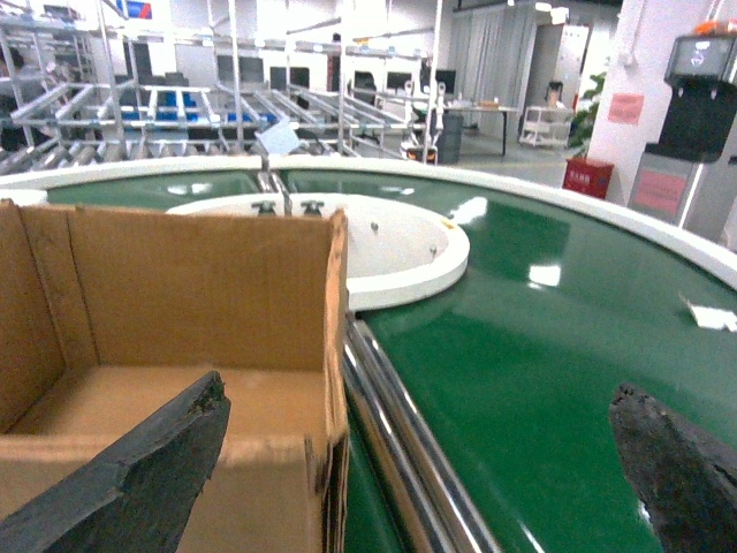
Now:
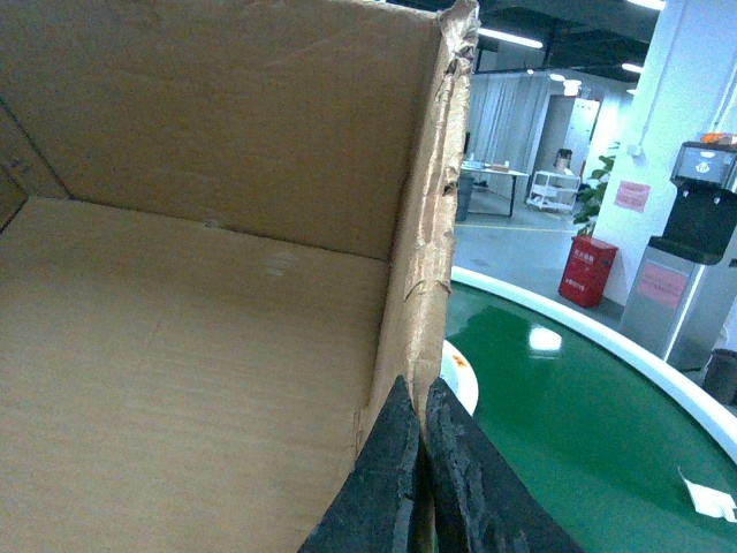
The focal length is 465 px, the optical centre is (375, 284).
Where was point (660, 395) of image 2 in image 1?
[660, 250]
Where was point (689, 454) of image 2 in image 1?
[690, 287]
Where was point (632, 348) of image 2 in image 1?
[630, 216]
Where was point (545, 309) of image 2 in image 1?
[540, 195]
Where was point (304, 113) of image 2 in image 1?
out of view
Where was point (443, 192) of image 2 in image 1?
moved
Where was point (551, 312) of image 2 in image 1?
[546, 198]
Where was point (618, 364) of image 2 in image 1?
[617, 232]
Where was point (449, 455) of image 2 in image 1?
on the gripper
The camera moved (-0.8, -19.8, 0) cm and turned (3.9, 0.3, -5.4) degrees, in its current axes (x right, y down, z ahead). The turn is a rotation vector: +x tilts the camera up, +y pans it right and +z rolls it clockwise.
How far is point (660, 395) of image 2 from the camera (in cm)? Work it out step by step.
In image 1: (660, 250)
Lens distortion: small
Corrected for the turn = (660, 250) rotated by (-3.9, -0.3, 5.4) degrees = (657, 308)
Shift in y = 308 - 395 = -87 px
Pixels from centre = 308 - 284 = 24 px
Depth = (focal length * move down - pixels from centre * move ahead) / shift = (465 * (-19.8) - 24 * 0) / (-87) = (-9207 - 0) / (-87) = -9207 / (-87) = 105.8 cm
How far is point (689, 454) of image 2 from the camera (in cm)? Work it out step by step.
In image 1: (690, 287)
Lens distortion: small
Corrected for the turn = (690, 287) rotated by (-3.9, -0.3, 5.4) degrees = (685, 348)
Shift in y = 348 - 454 = -106 px
Pixels from centre = 348 - 284 = 64 px
Depth = (focal length * move down - pixels from centre * move ahead) / shift = (465 * (-19.8) - 64 * 0) / (-106) = (-9207 - 0) / (-106) = -9207 / (-106) = 86.9 cm
